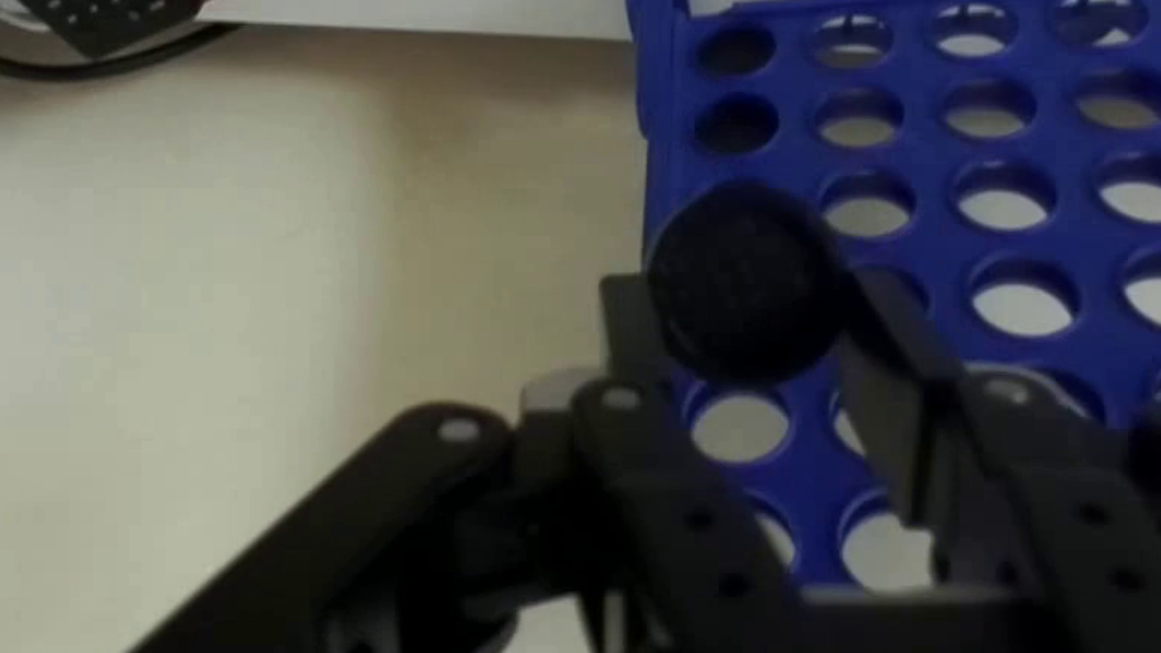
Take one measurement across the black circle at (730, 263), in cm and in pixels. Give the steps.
Actual size ≈ 3.1 cm
Opposite edges: (693, 203), (798, 373)
Size in pixels = √((798 - 693)² + (373 - 203)²) = 200 px
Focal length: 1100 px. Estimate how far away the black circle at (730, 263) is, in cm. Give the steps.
Distance = focal length · actual size / size in pixels = 1100 · 3.1 / 200 = 17.1 cm
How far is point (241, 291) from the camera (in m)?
0.405
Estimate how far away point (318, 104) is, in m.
0.465
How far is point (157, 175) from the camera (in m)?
0.442
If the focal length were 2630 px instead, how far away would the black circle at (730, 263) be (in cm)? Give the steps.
Distance = focal length · actual size / size in pixels = 2630 · 3.1 / 200 = 40.8 cm
